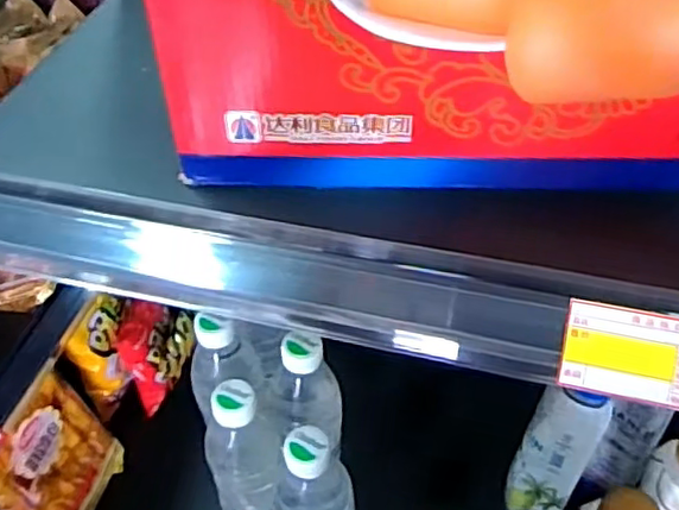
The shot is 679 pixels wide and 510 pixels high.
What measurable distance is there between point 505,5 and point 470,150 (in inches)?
2.93

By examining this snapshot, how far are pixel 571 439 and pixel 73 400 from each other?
914 millimetres

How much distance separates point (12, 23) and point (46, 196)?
574 millimetres

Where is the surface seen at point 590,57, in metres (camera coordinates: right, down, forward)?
(0.108, -0.085, 0.316)

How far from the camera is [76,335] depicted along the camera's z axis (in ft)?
4.204

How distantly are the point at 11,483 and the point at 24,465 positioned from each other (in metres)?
0.031

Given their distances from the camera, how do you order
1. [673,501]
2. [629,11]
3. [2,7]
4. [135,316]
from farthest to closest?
1. [135,316]
2. [2,7]
3. [673,501]
4. [629,11]

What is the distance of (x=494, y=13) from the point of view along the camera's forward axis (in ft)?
0.992

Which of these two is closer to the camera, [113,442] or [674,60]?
[674,60]

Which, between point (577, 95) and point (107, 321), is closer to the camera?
point (577, 95)

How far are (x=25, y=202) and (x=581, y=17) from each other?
0.325 m

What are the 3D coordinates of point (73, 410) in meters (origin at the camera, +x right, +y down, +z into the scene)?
(-0.455, 0.265, 1.232)

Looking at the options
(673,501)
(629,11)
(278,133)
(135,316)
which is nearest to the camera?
(629,11)

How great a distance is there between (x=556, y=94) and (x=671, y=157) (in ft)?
0.229

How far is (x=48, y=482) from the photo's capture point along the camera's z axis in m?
1.185

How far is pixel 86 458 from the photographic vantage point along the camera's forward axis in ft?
4.158

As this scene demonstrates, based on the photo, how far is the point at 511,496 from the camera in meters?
0.662

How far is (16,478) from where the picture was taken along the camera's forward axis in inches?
44.72

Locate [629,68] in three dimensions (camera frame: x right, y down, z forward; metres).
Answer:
(0.126, -0.081, 0.319)

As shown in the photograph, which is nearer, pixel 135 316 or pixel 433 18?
pixel 433 18

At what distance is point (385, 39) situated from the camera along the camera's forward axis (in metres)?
0.312

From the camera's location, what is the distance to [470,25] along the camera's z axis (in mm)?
307

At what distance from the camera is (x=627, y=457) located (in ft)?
2.146
